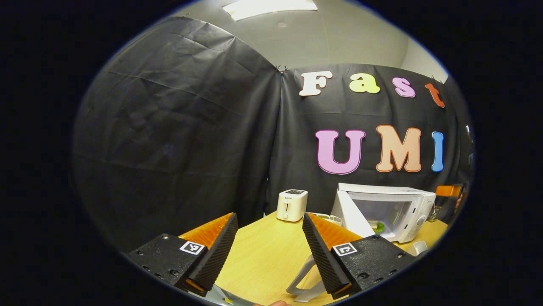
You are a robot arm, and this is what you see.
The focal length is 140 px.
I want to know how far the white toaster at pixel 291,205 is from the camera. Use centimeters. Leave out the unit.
58.5
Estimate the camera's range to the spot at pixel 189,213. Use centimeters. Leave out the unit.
45.1
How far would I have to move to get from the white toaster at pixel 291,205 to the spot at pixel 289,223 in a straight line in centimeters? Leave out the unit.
10.9
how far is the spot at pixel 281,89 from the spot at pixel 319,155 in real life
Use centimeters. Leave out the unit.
74.1
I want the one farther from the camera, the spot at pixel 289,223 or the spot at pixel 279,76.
spot at pixel 279,76
